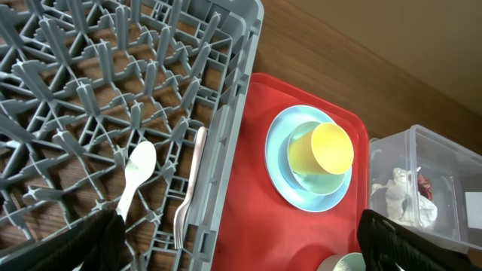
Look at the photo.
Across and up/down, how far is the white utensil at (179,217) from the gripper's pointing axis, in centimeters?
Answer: 7.9 cm to the left / 15.9 cm down.
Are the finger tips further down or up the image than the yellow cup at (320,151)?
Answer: Down.
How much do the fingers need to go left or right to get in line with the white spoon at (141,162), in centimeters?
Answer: 11.9 cm to the left.
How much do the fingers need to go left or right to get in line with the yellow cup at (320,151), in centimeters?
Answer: 11.0 cm to the right.
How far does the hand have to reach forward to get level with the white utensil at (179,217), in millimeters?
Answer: Approximately 165 mm.
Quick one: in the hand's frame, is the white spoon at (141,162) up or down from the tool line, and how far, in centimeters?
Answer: 8.4 cm down.
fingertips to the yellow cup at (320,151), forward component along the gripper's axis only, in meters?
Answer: Approximately 0.224 m.
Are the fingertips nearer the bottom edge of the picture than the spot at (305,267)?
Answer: No.
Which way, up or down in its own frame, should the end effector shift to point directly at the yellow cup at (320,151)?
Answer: Down.
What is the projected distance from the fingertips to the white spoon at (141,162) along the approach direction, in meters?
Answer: Approximately 0.176 m.
